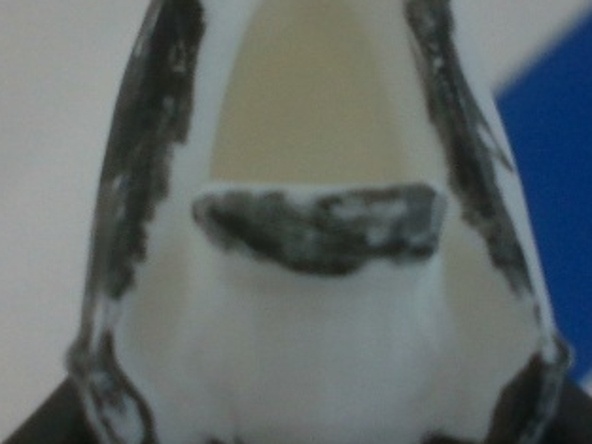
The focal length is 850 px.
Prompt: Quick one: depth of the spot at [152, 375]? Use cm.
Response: 9.5 cm.

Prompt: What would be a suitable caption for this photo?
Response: White object with dark, smudged edges

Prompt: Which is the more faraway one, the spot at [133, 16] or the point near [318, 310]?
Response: The spot at [133, 16].

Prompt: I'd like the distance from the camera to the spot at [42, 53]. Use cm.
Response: 32.4 cm.

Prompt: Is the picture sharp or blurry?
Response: Somewhat blurry and grainy

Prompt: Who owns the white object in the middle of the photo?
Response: The photo can't show who owns it.

